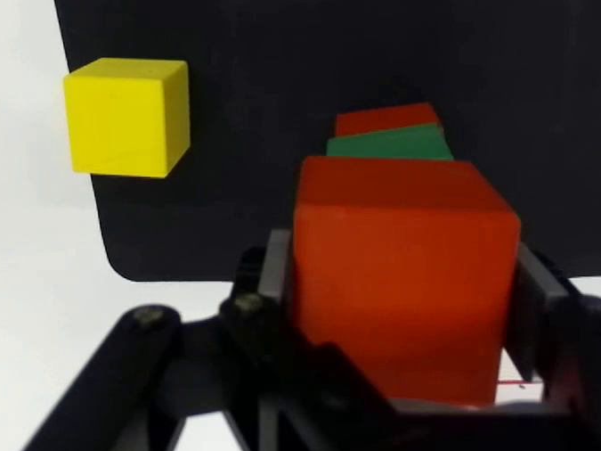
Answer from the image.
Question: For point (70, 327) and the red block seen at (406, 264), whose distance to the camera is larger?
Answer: point (70, 327)

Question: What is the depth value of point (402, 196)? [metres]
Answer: 0.158

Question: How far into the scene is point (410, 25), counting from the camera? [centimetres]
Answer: 32.4

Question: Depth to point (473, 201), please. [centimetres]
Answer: 15.6

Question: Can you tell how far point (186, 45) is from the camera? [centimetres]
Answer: 33.7

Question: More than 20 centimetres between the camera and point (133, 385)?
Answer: No.

